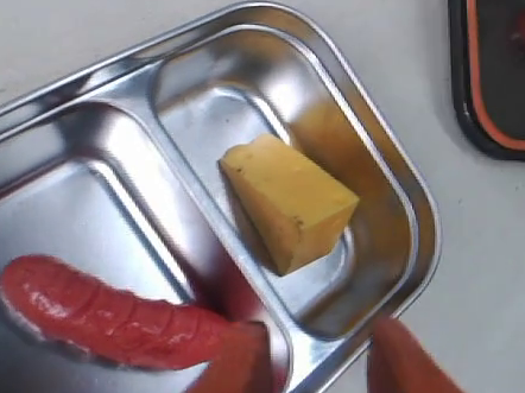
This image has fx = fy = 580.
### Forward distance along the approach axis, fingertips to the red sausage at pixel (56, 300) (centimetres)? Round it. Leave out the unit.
10

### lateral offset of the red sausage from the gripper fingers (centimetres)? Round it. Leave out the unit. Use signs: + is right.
-10

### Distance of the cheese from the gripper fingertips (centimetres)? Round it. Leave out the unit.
15

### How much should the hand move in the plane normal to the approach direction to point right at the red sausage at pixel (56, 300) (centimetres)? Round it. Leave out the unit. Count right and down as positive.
[-10, 4]

